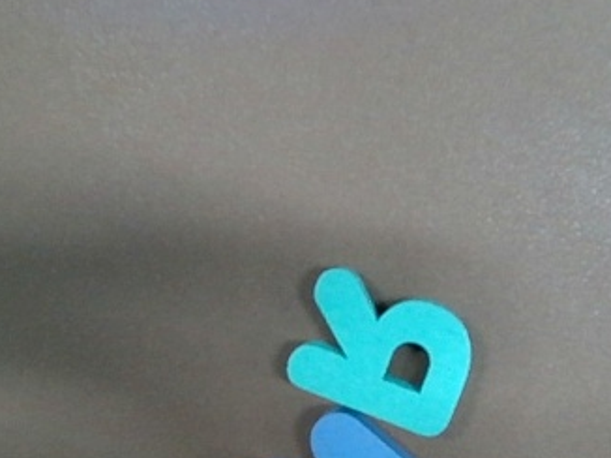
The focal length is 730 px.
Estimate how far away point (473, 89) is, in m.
0.14
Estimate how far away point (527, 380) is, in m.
0.15
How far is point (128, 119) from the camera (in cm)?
15.0
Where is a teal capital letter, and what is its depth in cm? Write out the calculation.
Pixel: (345, 372)
Edges: (331, 331), (464, 383)
Span in the image = √((464 - 331)² + (383 - 331)²) = 143 px
Real span ≈ 2.8 cm
Distance from the camera = focal length × real span / span in the image = 730 × 2.8 / 143 = 14.3 cm
